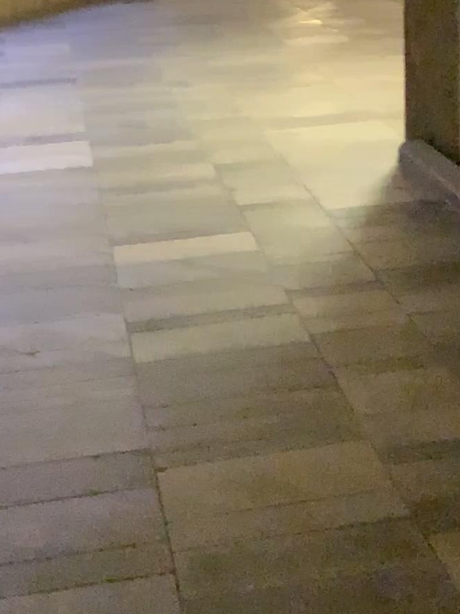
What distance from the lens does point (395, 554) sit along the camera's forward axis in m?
2.24

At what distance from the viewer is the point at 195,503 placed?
2.44 metres

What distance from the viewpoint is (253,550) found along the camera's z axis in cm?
228

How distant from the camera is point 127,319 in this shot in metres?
3.32

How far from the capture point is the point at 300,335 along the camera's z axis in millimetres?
3157

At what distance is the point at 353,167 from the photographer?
447 centimetres

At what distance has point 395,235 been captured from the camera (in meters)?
3.79

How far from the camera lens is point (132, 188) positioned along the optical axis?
443cm

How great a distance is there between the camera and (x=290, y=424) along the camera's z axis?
8.91 ft
